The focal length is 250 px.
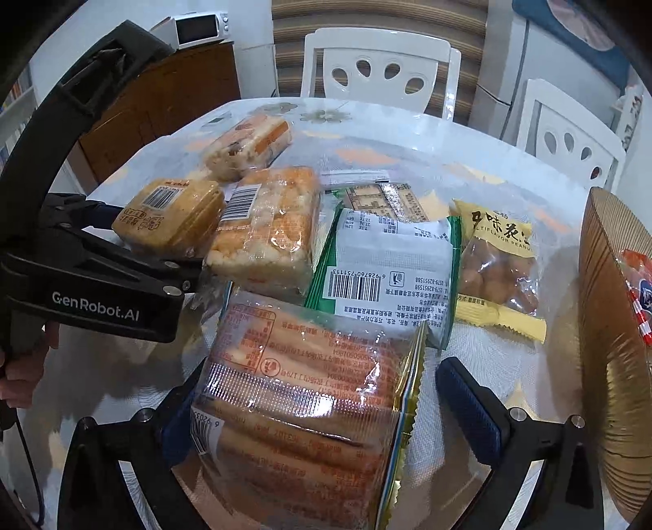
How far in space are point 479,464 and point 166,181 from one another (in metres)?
0.25

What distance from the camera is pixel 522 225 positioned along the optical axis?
0.414ft

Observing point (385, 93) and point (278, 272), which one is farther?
point (385, 93)

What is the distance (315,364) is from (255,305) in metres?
0.03

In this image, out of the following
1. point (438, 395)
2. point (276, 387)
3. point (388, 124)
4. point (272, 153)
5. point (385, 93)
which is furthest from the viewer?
point (385, 93)

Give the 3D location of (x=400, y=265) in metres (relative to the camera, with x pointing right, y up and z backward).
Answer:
(0.032, 0.008, -0.105)

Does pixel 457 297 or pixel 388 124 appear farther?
pixel 388 124

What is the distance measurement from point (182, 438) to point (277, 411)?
37mm

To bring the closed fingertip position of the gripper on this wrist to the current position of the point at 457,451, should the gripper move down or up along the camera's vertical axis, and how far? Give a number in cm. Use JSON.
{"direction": "down", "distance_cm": 3.7}

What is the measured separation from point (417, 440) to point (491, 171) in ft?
0.95

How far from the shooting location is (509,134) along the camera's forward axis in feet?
2.07

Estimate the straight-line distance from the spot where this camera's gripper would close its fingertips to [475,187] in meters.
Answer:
0.20

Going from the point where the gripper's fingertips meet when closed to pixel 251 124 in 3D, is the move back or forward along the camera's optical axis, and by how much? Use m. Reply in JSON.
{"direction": "forward", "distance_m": 0.060}

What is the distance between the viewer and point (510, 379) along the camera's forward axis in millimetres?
97

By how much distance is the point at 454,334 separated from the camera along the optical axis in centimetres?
11.3

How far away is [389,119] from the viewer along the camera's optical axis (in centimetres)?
30.8

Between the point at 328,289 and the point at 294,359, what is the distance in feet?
0.13

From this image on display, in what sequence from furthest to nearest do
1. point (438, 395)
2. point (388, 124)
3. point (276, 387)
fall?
point (388, 124) → point (438, 395) → point (276, 387)

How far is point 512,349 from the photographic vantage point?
0.344 ft

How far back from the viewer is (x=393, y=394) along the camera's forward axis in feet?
0.25

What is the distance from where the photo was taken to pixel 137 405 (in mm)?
92

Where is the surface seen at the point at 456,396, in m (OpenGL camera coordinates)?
(0.052, -0.044, -0.083)

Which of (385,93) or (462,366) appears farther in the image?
(385,93)

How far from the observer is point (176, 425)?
2.39 inches

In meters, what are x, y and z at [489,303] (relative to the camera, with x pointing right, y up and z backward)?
(0.085, -0.009, -0.111)

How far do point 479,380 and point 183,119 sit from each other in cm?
145.4

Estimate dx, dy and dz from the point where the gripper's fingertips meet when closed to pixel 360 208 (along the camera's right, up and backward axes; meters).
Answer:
(0.019, 0.081, -0.010)
